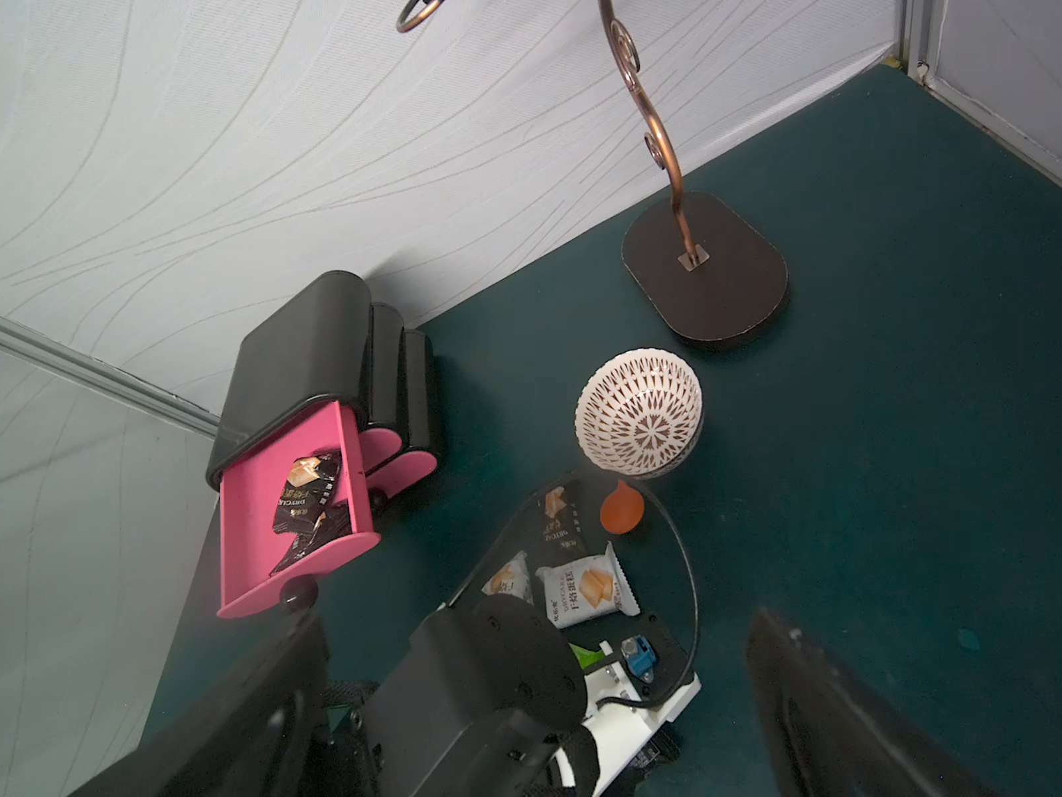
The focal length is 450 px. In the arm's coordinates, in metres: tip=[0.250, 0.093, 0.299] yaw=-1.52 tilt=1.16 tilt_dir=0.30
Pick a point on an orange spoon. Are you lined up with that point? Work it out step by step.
Orange spoon: pixel (622, 507)
Going straight down, the gripper lands at: (745, 713)
Gap right in the image ≈ -0.065 m
Gap up in the image ≈ 0.146 m
Image right, in the arm's axes = (cos(yaw), sin(yaw)) = (cos(-1.52), sin(-1.52)) = (0.051, -0.999)
Image up, in the arm's axes = (-sin(yaw), cos(yaw)) = (0.999, 0.051)
Move = gap right * image right + gap up * image up = -0.065 * (0.051, -0.999) + 0.146 * (0.999, 0.051) = (0.143, 0.072) m
Target = tip + move = (0.250, 0.093) + (0.143, 0.072) = (0.393, 0.165) m
Length of the move = sqrt(0.143^2 + 0.072^2) = 0.160 m
Lined up (within 0.02 m)? 0.160 >= 0.02, so no
